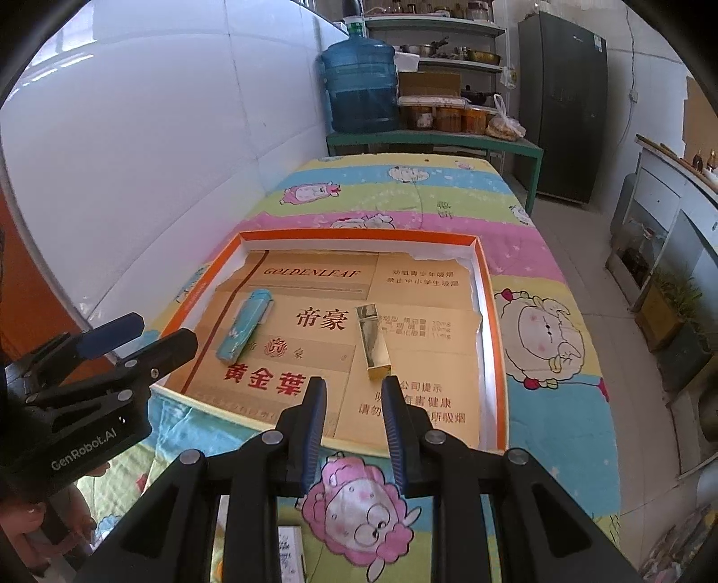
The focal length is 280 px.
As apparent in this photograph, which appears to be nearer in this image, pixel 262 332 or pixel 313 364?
pixel 313 364

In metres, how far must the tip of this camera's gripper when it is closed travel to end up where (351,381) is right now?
0.081

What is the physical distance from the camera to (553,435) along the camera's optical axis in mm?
154

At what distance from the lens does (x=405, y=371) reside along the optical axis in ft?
0.685

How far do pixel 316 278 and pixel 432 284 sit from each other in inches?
4.82

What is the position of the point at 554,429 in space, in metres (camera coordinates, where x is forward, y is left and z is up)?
(0.157, -0.153, -0.089)

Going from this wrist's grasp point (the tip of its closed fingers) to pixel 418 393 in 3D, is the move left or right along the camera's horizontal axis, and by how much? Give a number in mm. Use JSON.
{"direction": "right", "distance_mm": 45}

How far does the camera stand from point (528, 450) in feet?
0.499

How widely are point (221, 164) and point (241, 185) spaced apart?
0.069 meters

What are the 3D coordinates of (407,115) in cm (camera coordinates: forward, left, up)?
(81.9, -19.3, 74.0)

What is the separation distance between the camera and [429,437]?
0.078 metres

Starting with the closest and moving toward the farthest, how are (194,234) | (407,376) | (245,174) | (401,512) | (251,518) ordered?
(251,518)
(401,512)
(407,376)
(194,234)
(245,174)

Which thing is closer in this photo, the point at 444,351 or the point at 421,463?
the point at 421,463

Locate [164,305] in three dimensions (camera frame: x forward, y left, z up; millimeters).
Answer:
(306, 258, 11)

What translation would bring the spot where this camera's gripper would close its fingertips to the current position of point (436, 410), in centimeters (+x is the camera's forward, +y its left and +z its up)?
(5.6, -5.7, -3.4)

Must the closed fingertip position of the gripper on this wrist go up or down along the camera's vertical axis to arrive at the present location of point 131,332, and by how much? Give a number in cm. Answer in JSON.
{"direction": "up", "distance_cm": 2.3}

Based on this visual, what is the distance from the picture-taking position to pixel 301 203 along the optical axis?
1.485 ft

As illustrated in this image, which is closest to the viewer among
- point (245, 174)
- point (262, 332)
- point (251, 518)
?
point (251, 518)

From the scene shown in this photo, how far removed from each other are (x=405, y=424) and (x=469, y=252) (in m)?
0.247

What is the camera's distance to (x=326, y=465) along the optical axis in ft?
0.543

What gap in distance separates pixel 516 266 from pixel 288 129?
635mm

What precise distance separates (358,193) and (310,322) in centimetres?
30.5

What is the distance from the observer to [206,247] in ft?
1.252

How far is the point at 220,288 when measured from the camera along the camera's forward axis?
0.299 meters

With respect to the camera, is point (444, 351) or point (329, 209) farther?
point (329, 209)

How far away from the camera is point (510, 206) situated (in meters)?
0.397

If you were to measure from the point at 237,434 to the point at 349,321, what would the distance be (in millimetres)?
136
